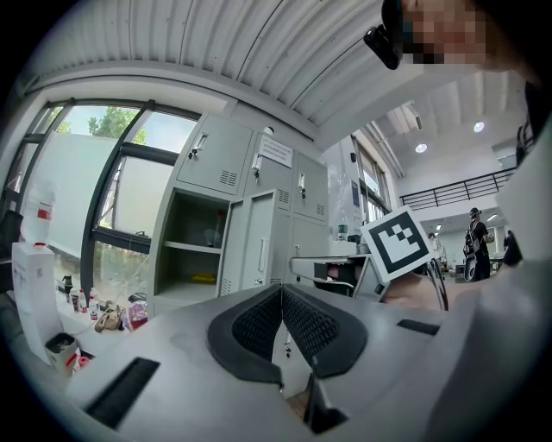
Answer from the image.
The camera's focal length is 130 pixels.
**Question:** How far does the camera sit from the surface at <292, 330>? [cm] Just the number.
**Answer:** 8.4

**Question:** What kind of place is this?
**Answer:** A bright indoor room with lockers and large windows

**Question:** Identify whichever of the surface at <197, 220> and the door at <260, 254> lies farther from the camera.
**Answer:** surface at <197, 220>

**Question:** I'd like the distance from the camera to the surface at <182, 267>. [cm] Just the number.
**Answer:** 69.2

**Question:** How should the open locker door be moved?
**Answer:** Hold its handle or edge and swing it gently on its hinges

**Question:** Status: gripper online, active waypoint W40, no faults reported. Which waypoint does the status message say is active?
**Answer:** The active waypoint is W40.

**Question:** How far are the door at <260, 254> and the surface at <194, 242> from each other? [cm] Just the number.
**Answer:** 58.4

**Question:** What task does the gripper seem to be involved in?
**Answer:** Opening or closing a locker door, or handling its contents

